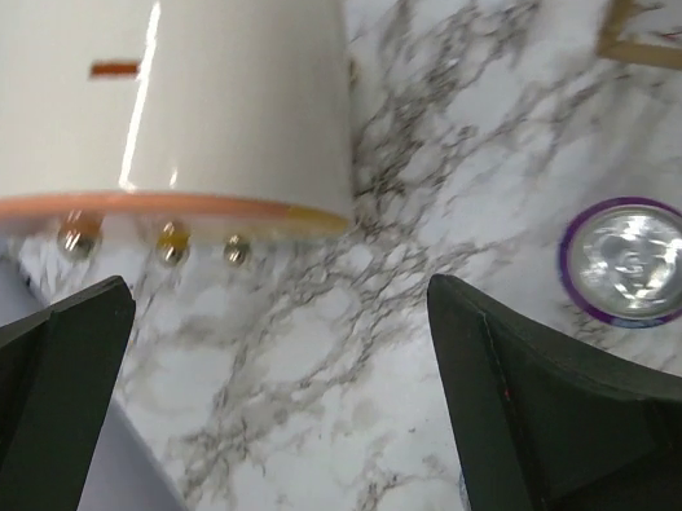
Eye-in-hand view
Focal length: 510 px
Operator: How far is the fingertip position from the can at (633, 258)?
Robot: 18.4cm
